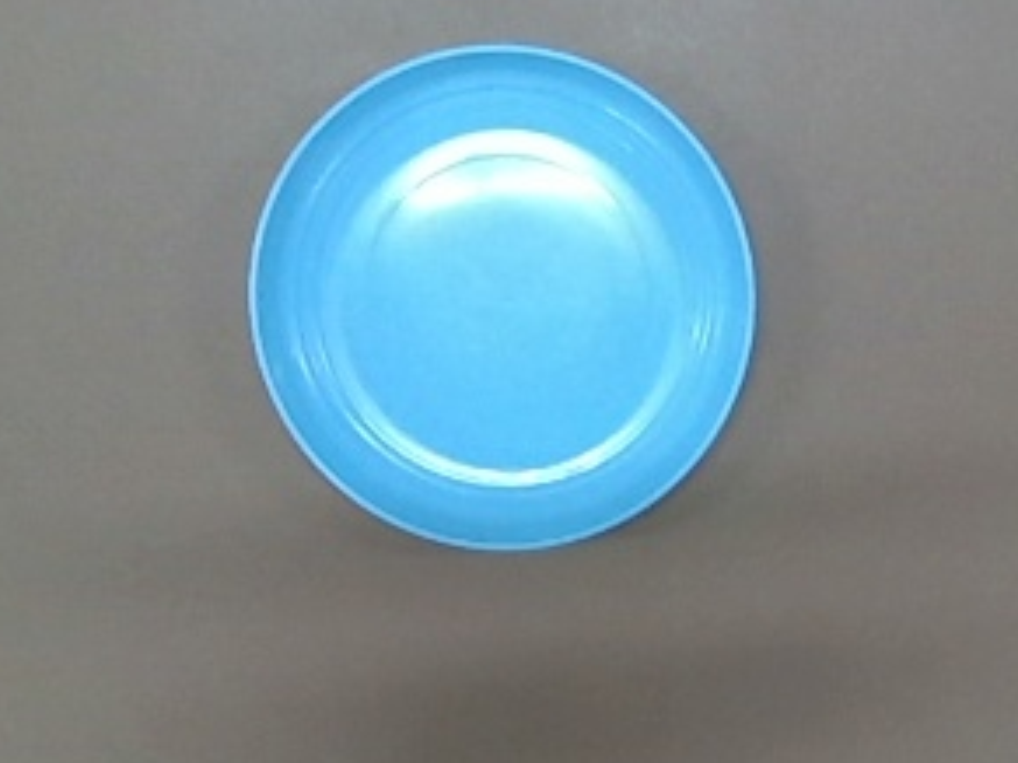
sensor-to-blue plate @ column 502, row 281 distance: 54.8 cm
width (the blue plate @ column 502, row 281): 19.8 cm
